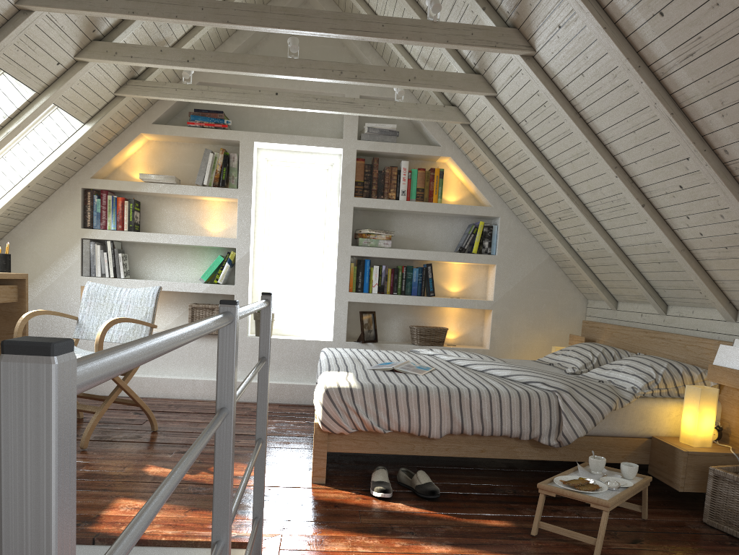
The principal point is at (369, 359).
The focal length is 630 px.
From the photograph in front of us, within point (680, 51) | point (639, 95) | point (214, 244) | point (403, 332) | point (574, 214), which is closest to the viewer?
point (680, 51)

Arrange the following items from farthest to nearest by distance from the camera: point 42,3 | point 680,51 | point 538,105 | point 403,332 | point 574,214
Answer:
point 403,332, point 574,214, point 538,105, point 42,3, point 680,51

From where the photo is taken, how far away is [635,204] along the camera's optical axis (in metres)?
2.87

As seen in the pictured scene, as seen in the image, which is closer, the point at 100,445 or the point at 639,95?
the point at 639,95

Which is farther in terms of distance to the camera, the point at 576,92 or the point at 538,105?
the point at 538,105

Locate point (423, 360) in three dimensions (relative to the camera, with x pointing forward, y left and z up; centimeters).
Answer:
(346, -29, 0)

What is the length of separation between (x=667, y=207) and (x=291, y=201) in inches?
109

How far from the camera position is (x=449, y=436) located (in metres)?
2.77

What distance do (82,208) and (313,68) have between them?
80.3 inches

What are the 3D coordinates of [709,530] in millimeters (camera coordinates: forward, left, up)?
(2473, -1326, -661)

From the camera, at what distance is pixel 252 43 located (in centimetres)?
434

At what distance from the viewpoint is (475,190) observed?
177 inches

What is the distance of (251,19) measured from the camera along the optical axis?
101 inches

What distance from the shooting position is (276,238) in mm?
4735

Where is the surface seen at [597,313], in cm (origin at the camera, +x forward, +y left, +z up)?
(441, -158, 33)

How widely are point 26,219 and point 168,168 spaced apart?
100 cm

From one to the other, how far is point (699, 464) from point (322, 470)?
156 cm

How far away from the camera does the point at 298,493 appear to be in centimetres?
260

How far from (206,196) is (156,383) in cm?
132

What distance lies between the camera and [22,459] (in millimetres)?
367

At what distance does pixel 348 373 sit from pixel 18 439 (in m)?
2.55

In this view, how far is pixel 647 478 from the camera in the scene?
2.46 m

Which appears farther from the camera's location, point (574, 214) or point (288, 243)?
point (288, 243)
